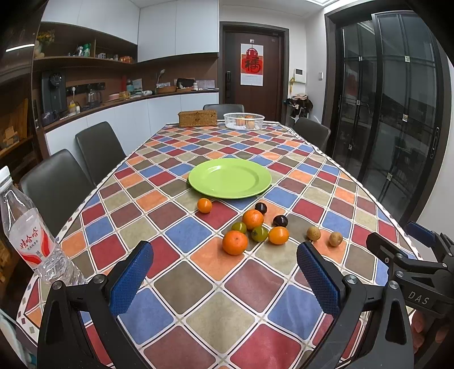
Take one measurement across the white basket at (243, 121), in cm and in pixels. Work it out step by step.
Real size ≈ 23.3 cm
Opposite edges: (224, 121), (263, 121)
Size in the image = 263 − 224 = 39 px
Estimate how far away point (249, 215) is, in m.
0.311
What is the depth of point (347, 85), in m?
1.291
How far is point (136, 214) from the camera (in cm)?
35.6
